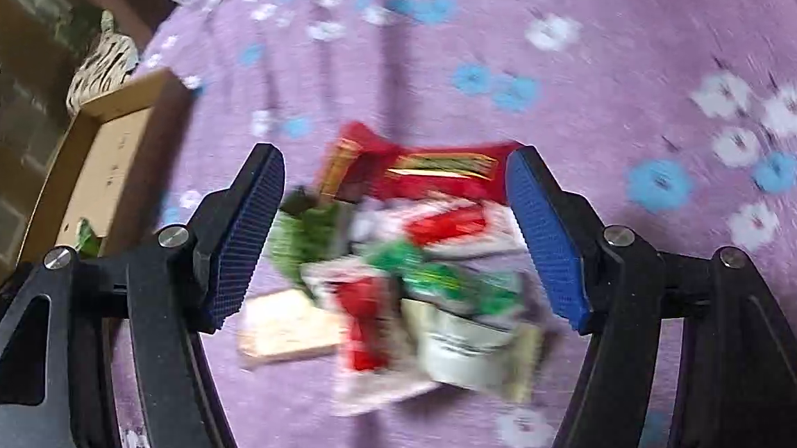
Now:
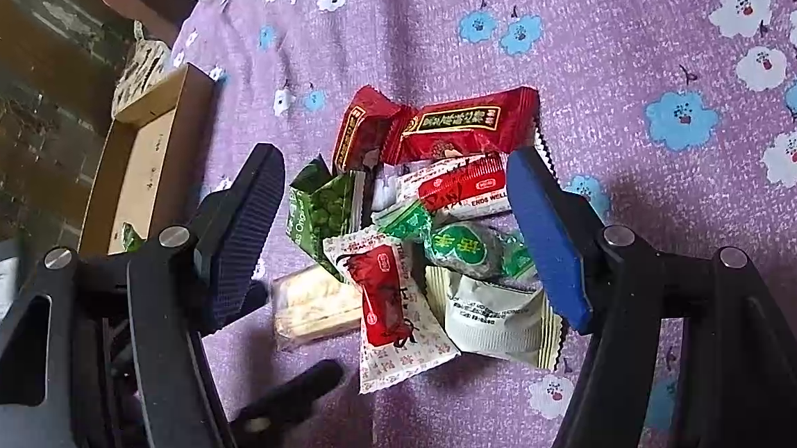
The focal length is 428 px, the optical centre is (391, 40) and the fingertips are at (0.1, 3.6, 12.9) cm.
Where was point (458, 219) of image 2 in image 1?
[440, 258]
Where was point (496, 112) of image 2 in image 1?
[485, 161]
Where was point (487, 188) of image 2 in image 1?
[471, 231]
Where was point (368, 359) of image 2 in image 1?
[342, 383]
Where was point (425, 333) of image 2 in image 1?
[401, 362]
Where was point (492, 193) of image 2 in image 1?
[476, 236]
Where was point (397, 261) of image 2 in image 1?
[377, 292]
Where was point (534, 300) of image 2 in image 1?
[509, 338]
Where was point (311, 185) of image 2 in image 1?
[295, 208]
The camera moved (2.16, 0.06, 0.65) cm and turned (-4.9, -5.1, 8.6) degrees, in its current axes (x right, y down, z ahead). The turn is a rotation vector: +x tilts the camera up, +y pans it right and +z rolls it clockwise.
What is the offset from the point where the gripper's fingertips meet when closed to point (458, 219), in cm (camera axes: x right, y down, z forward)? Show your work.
In image 1: (440, 258)
Lens distortion: too large to triangulate
Depth ≈ 15.9 cm
Right of the camera ≈ 2.7 cm
Down from the camera ≈ 7.2 cm
Offset = (right, down, depth) − fingertips = (2.7, 7.2, 15.9) − (0.1, 3.6, 12.9) = (2.6, 3.6, 3.0) cm
Between the fingers? no
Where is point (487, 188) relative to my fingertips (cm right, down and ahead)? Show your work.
In image 1: (471, 231)
Lens distortion: too large to triangulate
Depth ≈ 16.1 cm
Right of the camera ≈ 3.8 cm
Down from the camera ≈ 5.9 cm
Offset = (right, down, depth) − fingertips = (3.8, 5.9, 16.1) − (0.1, 3.6, 12.9) = (3.7, 2.3, 3.2) cm
Between the fingers? no
